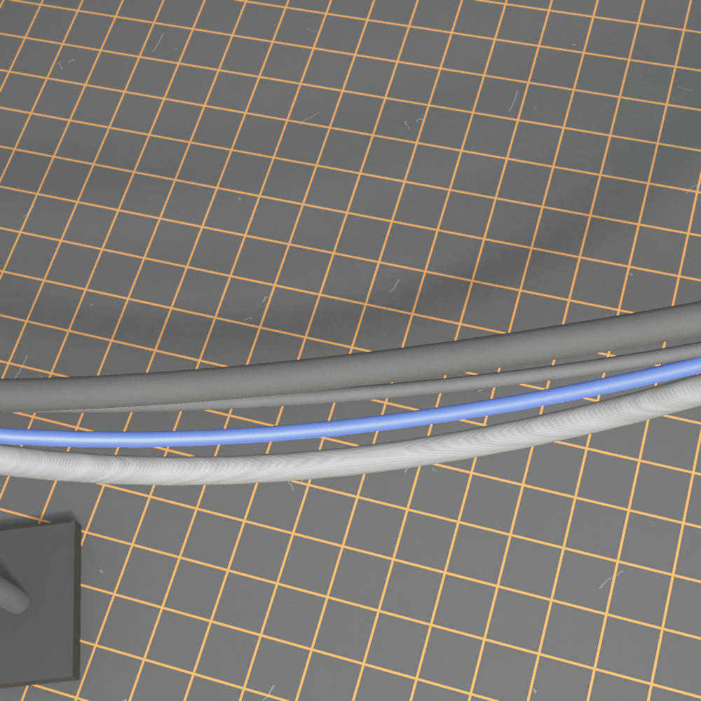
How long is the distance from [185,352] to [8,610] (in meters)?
0.166

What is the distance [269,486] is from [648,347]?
21.2 centimetres

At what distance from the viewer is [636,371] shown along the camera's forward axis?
0.418 m

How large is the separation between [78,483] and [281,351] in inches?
5.10

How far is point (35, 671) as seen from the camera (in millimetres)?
605

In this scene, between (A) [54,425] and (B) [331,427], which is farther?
(A) [54,425]

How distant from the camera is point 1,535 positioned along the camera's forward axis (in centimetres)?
63.7

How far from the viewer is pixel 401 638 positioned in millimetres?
603

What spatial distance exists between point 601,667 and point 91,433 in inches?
11.35

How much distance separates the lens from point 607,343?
0.380 meters

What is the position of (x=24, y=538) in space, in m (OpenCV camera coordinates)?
(-0.168, 0.097, 0.635)

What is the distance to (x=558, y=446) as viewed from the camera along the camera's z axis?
0.632m

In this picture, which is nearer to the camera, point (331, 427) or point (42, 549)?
point (331, 427)

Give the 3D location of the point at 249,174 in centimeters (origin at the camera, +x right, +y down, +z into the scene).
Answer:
(-5.9, -10.3, 72.5)

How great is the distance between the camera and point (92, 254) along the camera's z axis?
71.7 centimetres

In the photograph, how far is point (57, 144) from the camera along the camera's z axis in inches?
29.64

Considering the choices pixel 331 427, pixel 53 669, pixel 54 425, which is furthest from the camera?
pixel 54 425

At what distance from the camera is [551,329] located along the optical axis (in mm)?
384

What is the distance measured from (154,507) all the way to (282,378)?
0.922 ft

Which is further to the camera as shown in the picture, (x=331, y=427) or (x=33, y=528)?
(x=33, y=528)

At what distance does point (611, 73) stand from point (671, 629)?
12.70 inches

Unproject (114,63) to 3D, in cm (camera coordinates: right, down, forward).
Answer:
(-14.8, -18.0, 77.2)

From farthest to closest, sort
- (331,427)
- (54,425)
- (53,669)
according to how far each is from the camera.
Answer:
(54,425), (53,669), (331,427)
